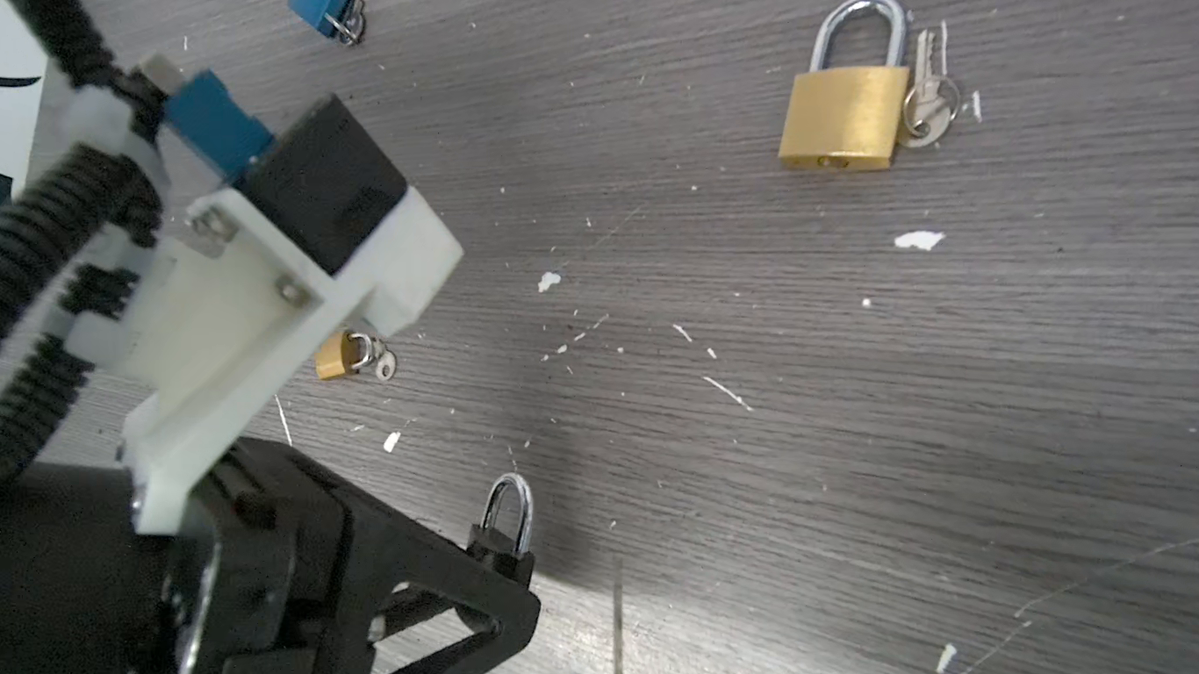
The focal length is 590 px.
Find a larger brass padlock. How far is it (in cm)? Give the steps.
Location: (848, 103)
Edge pixels: (804, 73), (905, 95)
Apparent size = √((905 - 804)² + (95 - 73)²) = 103 px
Actual size ≈ 3.2 cm
Depth = focal length × actual size / apparent size = 590 × 3.2 / 103 = 18.3 cm
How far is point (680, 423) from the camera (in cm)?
21.1
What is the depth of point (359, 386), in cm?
29.3
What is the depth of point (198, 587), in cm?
10.1
